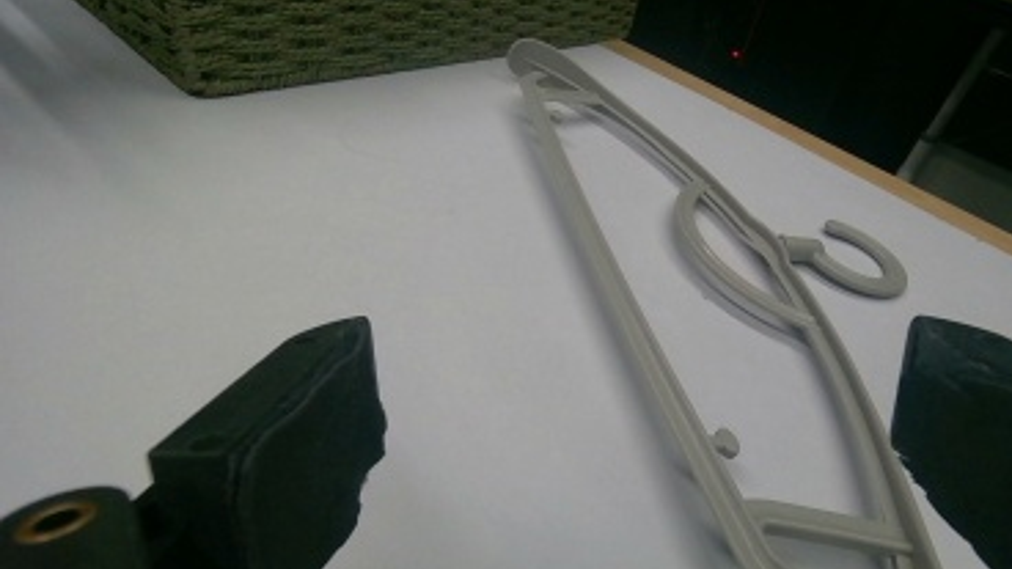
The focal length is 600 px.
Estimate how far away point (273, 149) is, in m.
0.28
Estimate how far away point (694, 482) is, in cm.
19.2
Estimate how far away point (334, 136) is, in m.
0.30
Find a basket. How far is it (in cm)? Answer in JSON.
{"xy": [240, 34], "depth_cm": 29.7}
